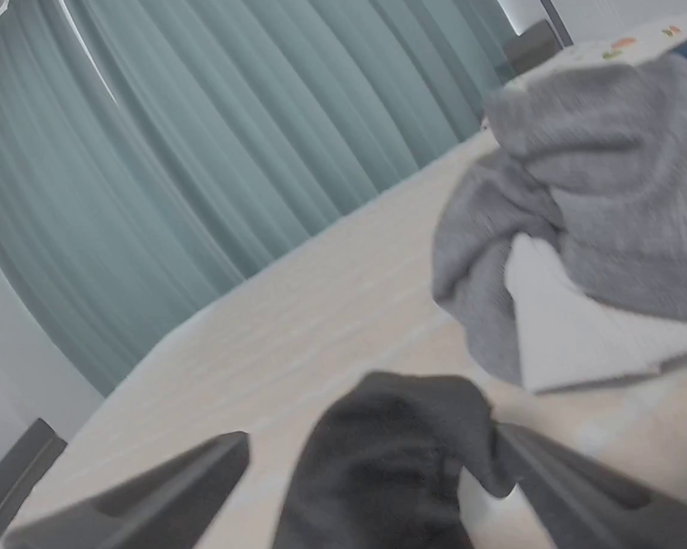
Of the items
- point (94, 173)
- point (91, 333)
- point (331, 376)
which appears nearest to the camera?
point (331, 376)

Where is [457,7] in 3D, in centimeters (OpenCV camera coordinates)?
(48.1, -117.5, 104.9)

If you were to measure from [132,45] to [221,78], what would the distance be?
1.783 feet

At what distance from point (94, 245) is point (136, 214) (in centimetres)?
38.1

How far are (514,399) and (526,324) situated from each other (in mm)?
41

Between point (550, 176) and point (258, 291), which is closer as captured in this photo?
point (550, 176)

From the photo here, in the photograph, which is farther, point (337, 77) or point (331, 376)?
point (337, 77)

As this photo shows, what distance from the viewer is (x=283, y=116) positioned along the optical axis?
1233 millimetres

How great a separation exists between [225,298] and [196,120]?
817mm

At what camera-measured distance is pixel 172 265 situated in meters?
1.508

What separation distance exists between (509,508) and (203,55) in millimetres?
1638

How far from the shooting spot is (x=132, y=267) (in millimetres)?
1526

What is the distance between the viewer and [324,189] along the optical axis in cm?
134.2

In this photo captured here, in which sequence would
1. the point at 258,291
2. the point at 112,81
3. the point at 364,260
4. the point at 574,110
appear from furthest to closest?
the point at 112,81 > the point at 258,291 > the point at 364,260 > the point at 574,110

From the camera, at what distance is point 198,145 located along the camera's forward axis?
128.9cm

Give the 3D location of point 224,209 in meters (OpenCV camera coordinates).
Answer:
(-0.558, -0.299, 1.394)

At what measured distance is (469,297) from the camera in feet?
0.643

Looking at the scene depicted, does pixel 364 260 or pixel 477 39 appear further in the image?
pixel 477 39

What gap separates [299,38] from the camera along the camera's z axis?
1.106 m

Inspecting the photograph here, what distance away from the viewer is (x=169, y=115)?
4.063 ft

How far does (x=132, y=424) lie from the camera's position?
50.3 cm

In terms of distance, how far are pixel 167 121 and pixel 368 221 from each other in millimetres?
1160

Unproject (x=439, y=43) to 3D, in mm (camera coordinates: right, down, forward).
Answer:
(402, -1004, 1121)
